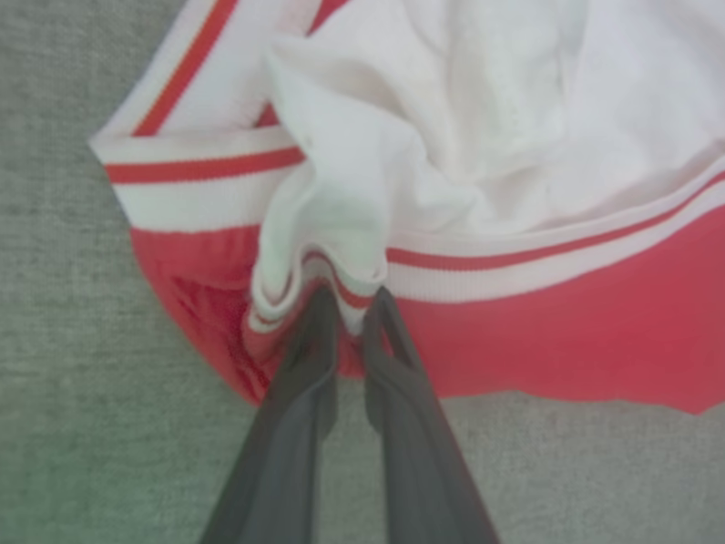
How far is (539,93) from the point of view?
9.2cm

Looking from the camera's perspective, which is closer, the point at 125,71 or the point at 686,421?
the point at 125,71

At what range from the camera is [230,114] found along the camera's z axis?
8.6 cm

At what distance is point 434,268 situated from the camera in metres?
0.101

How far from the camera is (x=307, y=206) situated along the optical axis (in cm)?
8.3

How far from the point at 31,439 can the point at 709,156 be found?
16.9 cm

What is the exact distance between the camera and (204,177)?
3.36 inches

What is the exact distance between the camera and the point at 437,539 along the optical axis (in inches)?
2.22

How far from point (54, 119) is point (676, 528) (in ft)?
0.738

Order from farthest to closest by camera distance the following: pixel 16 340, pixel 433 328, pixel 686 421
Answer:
pixel 686 421 > pixel 433 328 > pixel 16 340

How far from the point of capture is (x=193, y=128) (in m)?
0.085

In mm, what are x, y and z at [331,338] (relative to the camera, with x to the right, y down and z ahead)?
(-6, 12, 84)

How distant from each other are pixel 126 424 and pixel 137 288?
2.8 cm

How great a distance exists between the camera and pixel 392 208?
0.296 ft

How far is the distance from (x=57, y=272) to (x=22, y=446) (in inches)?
1.33

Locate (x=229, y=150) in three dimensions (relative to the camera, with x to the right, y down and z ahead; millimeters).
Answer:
(-25, -23, 85)

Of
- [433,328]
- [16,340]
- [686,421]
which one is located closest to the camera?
[16,340]

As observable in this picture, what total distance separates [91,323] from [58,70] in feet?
0.157

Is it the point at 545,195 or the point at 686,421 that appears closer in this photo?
the point at 545,195

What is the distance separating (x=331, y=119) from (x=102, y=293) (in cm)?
5.5

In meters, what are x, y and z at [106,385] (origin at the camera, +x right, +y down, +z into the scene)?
(-0.050, 0.022, 0.088)

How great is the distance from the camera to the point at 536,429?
0.126 meters

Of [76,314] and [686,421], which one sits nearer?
[76,314]
